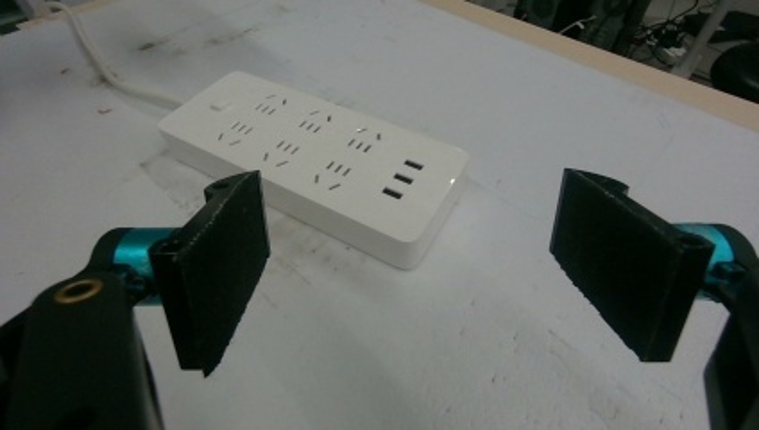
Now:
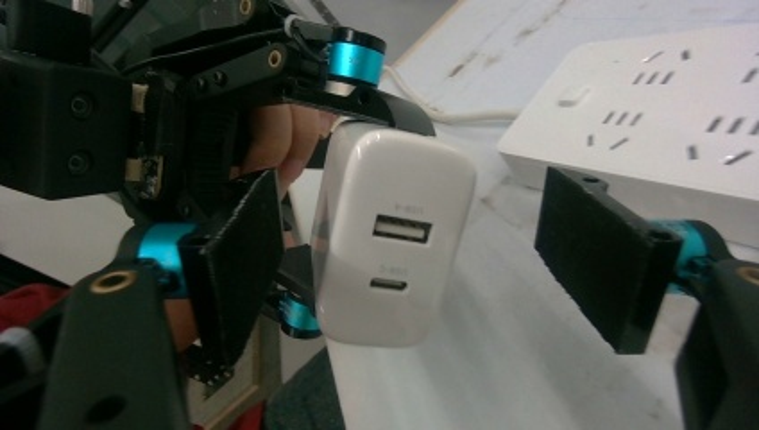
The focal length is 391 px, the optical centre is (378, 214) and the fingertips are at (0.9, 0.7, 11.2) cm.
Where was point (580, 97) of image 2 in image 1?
[224, 107]
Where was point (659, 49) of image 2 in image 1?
[274, 93]
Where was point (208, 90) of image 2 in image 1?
out of view
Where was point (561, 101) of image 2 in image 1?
[212, 105]
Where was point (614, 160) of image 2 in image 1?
[230, 152]
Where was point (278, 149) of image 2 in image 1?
out of view
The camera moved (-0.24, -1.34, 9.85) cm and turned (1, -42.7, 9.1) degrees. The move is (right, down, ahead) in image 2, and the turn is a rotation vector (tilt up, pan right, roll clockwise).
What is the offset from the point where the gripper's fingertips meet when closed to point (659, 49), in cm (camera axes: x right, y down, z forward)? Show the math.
Match in image 1: (274, 93)
Lens distortion: small
With the camera's turn undone = (274, 93) rotated by (-1, 42.7, -9.1) degrees = (562, 86)
Shift in x = 562 - 659 = -97 px
Pixels from centre = 562 - 378 = 184 px
Depth = (focal length · move right - pixels from centre · move ahead) / shift = (391 · (-0.24) - 184 · 9.85) / (-97) = (-93.84 - 1812.4) / (-97) = -1906.24 / (-97) = 19.7 cm
Right of the camera ≈ 14.4 cm
Down from the camera ≈ -8.4 cm
Offset = (right, down, depth) - fingertips = (14.4, -8.4, 19.7) - (0.9, 0.7, 11.2) = (13.5, -9.1, 8.5) cm
Between the fingers? no
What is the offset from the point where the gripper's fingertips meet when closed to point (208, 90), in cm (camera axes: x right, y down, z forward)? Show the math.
Match in image 1: out of view, so can't triangulate
Depth ≈ 13.3 cm
Right of the camera = (x - centre x) · depth / focal length = (208 - 378) · 13.3 / 391 = -5.8 cm
Down from the camera = (y - centre y) · depth / focal length = (90 - 214) · 13.3 / 391 = -4.2 cm
Offset = (right, down, depth) - fingertips = (-5.8, -4.2, 13.3) - (0.9, 0.7, 11.2) = (-6.7, -4.9, 2.1) cm
Between the fingers? no
